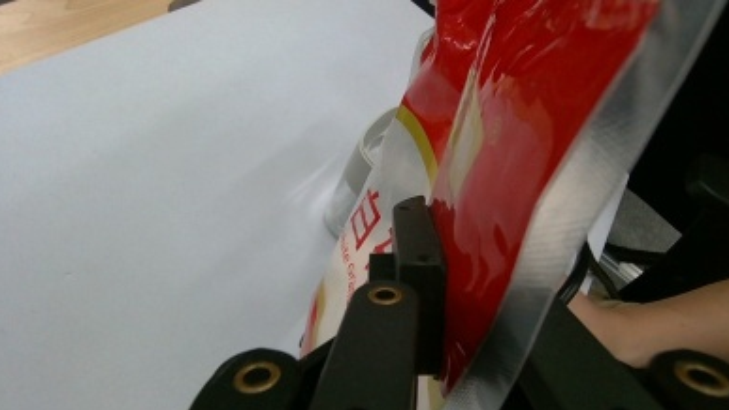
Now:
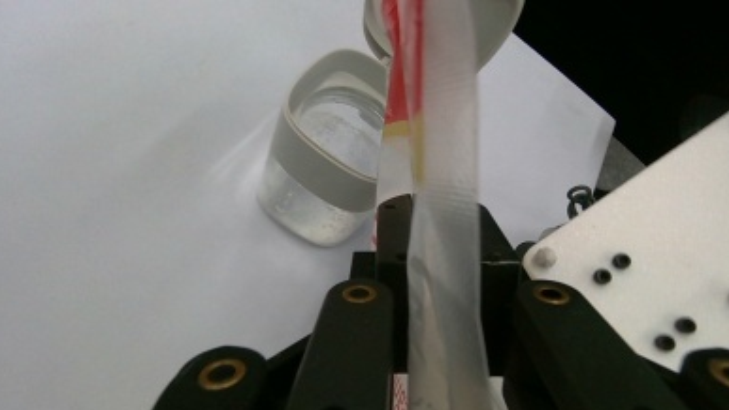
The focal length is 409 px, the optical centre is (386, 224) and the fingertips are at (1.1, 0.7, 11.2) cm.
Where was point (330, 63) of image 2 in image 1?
[392, 114]
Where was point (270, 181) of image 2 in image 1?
[337, 203]
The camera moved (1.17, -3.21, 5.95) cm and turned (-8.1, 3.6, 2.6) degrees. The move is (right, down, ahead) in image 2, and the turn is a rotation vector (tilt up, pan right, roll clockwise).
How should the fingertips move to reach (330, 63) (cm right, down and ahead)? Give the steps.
In image 1: (392, 114)
Lens distortion: small
Without the rotation = (392, 114) rotated by (8.1, -3.6, -2.6) degrees = (359, 49)
Parallax in x = 359 - 330 = 29 px
Pixels from centre = 359 - 386 = -27 px
Depth = (focal length * move right - pixels from centre * move ahead) / parallax = (409 * 1.17 - (-27) * 5.95) / 29 = (478.53 - (-160.65)) / 29 = 639.18 / 29 = 22.0 cm
Right of the camera = (x - centre x) * depth / focal length = (330 - 386) * 22.0 / 409 = -3.0 cm
Down from the camera = (y - centre y) * depth / focal length = (63 - 224) * 22.0 / 409 = -8.7 cm
From the fingertips = (right, down, depth) - fingertips = (-3.0, -8.7, 22.0) - (1.1, 0.7, 11.2) = (-4.1, -9.4, 10.8) cm
Would the fingertips close on that exact spot? no
